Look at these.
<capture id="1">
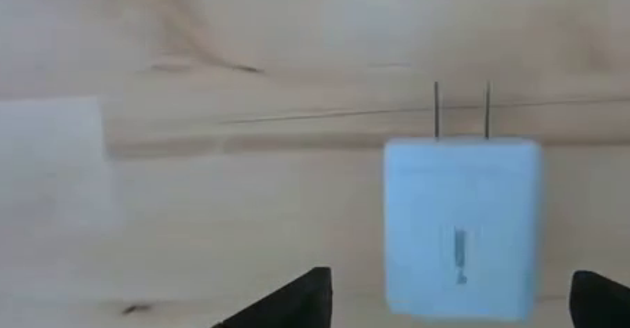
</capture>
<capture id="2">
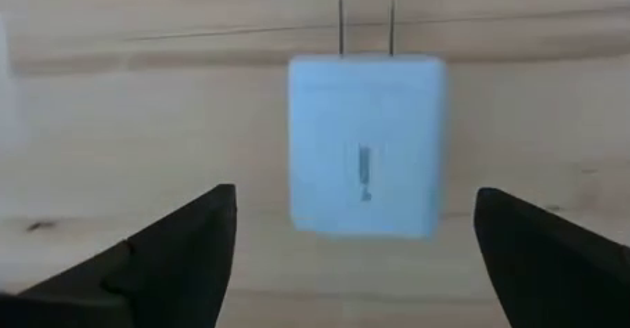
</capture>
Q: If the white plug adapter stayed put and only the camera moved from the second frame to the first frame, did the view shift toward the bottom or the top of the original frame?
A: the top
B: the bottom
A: A
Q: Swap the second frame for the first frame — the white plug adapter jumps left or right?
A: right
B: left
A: A
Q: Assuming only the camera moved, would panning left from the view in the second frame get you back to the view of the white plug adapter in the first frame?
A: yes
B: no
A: A
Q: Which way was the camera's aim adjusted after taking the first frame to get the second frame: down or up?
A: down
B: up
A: A
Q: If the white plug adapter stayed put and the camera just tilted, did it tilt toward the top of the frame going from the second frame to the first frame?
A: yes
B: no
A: A
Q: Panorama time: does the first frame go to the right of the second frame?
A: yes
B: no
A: B
